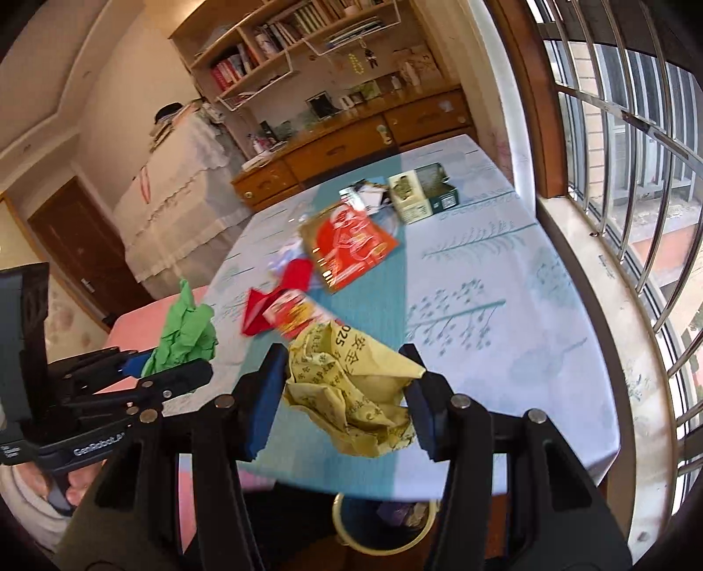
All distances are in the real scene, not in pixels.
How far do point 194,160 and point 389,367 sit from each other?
1.626 meters

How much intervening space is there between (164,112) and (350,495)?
2.108 metres

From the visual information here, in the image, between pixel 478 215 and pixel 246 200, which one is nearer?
pixel 478 215

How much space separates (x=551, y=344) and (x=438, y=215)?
0.257 meters

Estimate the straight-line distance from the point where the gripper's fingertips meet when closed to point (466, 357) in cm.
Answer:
14.5

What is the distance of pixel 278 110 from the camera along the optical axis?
1.430m

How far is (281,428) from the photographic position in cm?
25.1

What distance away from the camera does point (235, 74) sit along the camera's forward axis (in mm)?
1174

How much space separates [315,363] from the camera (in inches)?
4.03

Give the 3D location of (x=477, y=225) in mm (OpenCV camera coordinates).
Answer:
(177, -69, 329)

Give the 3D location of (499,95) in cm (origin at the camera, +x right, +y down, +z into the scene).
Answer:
(42.3, -49.7, 53.0)

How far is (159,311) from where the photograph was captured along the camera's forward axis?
1103mm

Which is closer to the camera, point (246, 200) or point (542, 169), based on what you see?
point (542, 169)

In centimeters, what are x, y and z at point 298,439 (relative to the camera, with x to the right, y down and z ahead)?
(-4.8, 16.3, 23.4)

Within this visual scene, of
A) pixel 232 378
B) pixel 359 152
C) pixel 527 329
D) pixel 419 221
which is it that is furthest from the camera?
pixel 359 152

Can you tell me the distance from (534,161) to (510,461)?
3.304 ft

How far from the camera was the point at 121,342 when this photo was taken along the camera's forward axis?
3.756ft

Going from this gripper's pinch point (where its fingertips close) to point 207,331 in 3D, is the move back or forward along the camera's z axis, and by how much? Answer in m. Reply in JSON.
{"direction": "forward", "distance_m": 0.025}

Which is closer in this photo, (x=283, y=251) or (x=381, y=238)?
(x=381, y=238)

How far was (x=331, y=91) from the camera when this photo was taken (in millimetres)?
1305

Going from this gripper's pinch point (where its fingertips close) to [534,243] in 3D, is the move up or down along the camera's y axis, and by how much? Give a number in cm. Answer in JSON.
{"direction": "up", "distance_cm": 7.6}

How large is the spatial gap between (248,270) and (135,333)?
1108mm

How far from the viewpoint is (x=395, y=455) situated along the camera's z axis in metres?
0.186

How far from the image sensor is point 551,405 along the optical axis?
0.149 metres

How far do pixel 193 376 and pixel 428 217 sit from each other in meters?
0.369

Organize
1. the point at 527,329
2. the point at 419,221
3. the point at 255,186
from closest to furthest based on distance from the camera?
the point at 527,329, the point at 419,221, the point at 255,186

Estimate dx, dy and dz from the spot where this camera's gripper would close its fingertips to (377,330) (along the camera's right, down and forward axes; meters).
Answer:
(0.034, 0.022, 0.161)
